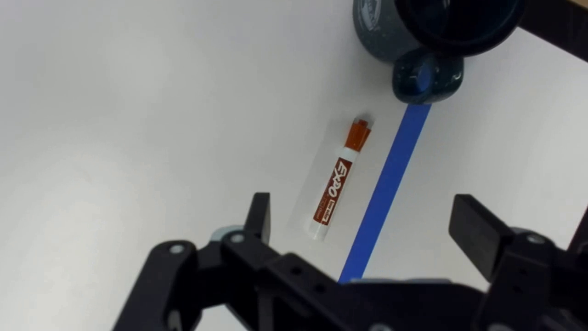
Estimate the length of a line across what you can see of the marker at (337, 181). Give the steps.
Real span ≈ 12.5 cm
Opposite edges: (313, 238), (364, 120)
Apparent span = √((364 − 313)² + (238 − 120)²) = 129 px
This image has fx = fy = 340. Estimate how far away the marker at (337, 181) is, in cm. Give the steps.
Depth = focal length × real span ÷ apparent span = 340 × 12.5 ÷ 129 = 32.9 cm
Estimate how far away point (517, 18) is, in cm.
22.9
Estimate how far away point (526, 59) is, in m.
0.34
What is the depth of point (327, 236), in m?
0.34
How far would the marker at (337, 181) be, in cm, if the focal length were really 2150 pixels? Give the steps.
Depth = focal length × real span ÷ apparent span = 2150 × 12.5 ÷ 129 = 208.3 cm
